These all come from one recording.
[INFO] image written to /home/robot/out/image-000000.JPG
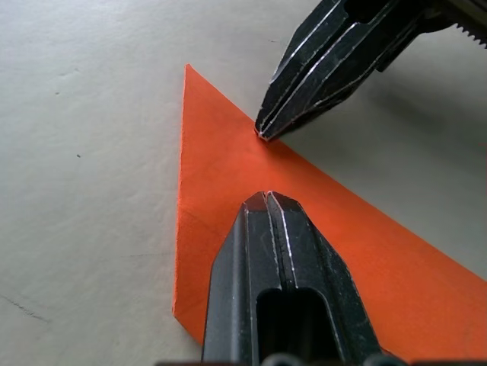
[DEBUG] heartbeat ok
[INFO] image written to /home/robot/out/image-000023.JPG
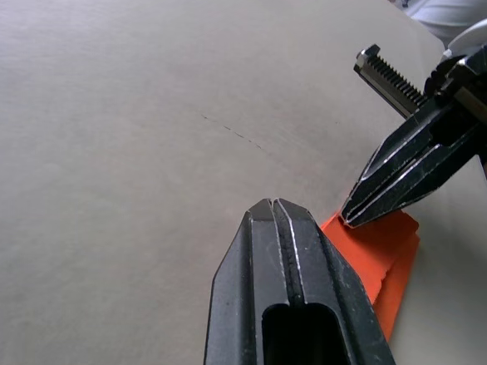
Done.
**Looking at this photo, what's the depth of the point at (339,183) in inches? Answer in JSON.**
{"value_in": 6.6}

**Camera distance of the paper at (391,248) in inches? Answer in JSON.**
{"value_in": 5.7}

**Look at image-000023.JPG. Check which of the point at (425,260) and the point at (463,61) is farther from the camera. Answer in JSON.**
{"value": "point at (425,260)"}

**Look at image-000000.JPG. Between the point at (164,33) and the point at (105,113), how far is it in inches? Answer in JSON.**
{"value_in": 2.3}

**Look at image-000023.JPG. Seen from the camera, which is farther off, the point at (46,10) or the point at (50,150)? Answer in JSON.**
{"value": "point at (46,10)"}

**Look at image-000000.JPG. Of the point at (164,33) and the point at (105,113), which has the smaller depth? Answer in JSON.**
{"value": "point at (105,113)"}

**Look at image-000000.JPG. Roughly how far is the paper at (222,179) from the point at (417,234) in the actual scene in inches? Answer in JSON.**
{"value_in": 2.9}

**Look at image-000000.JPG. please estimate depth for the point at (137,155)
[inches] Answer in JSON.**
{"value_in": 4.4}

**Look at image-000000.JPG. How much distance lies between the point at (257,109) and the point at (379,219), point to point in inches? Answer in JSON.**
{"value_in": 2.6}

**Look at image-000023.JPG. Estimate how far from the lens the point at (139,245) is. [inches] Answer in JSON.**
{"value_in": 4.1}

